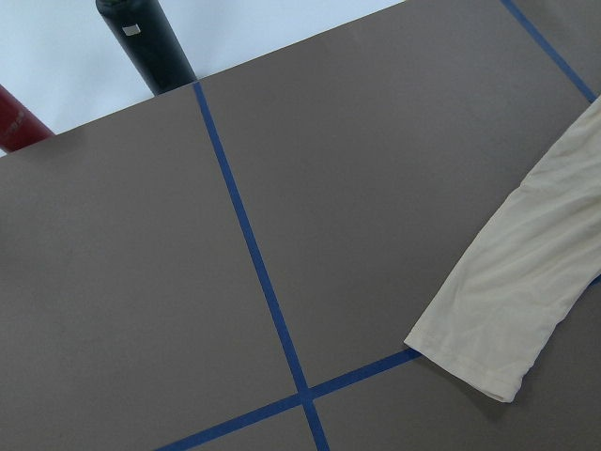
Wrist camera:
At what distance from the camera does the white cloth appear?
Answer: 39.4 cm.
